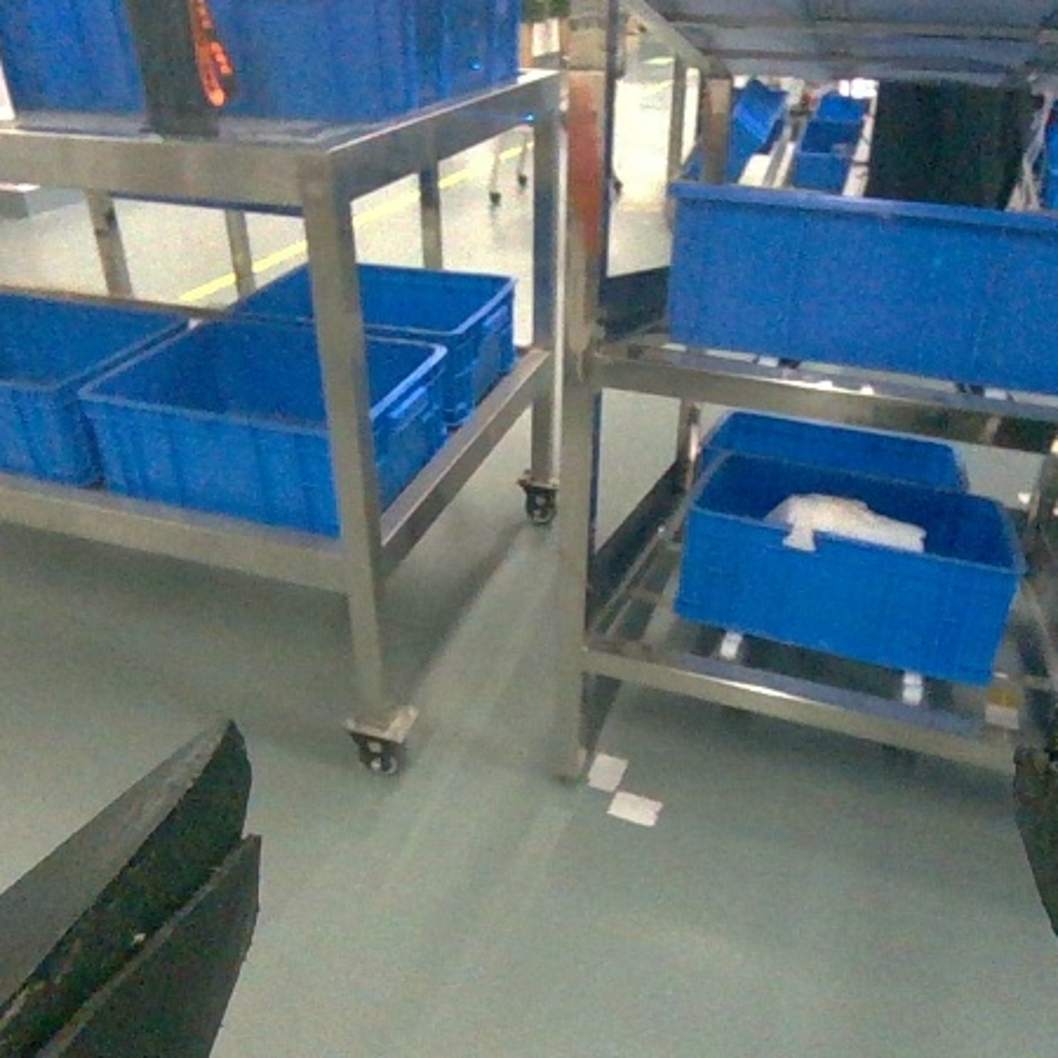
Q: Given the crate at (925,612) and the blue box at (967,295), return the one farther from the camera.
A: The crate
Q: how wide is the crate at (925,612), more than 7in? (yes/no)
A: Yes
Q: distance the crate at (925,612) and the blue box at (967,295)
(in inches)
A: 16.8in
